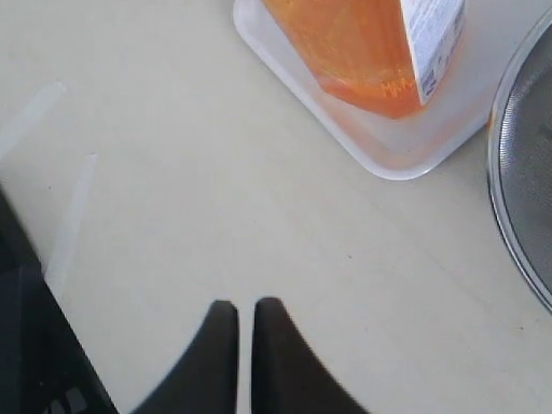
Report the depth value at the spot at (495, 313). The spot at (495, 313) lies at roughly 31.6 centimetres from the camera.
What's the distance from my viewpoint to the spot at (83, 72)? Measured from the camera, the spot at (83, 72) is 44.3 centimetres away.
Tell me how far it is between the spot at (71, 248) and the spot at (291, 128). The spot at (71, 248) and the spot at (291, 128) sit about 19.6 centimetres from each other.
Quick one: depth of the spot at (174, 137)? In this image, the depth of the spot at (174, 137) is roughly 40.4 centimetres.
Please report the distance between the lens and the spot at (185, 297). From the viewpoint of this photo, the spot at (185, 297) is 37.5 centimetres away.
